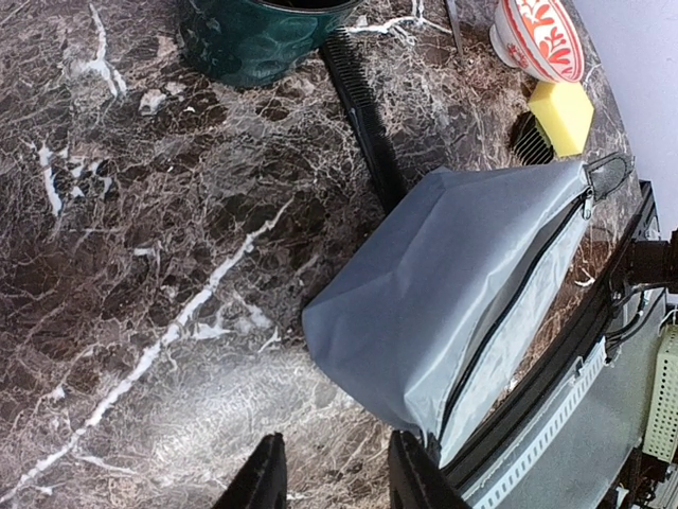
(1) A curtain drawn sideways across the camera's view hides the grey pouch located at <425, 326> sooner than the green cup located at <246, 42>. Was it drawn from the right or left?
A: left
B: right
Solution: B
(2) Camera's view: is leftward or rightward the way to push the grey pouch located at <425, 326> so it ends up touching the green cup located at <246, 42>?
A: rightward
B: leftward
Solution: B
